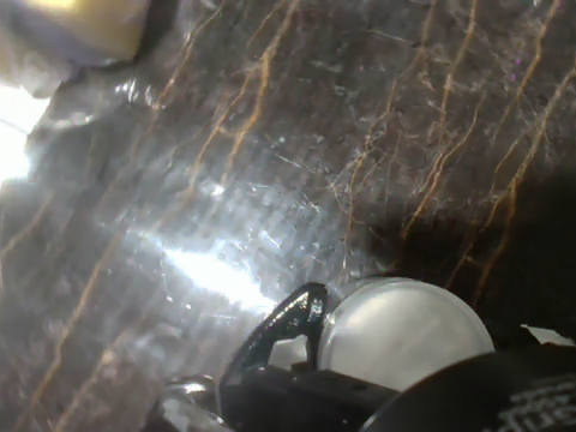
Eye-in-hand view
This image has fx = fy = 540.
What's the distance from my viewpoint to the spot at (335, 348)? 8.2 inches
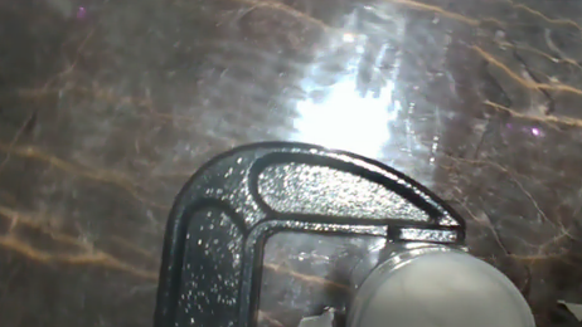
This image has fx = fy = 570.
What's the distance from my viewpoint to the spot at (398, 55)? 11.0 inches
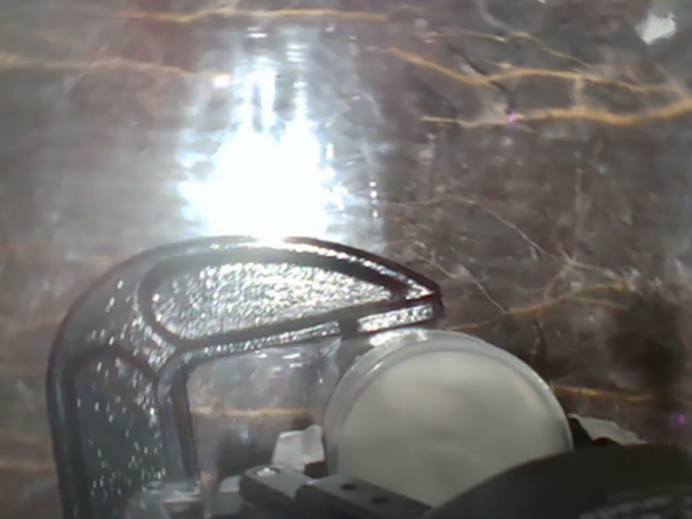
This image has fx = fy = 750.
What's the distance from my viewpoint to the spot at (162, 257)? 10.0 inches
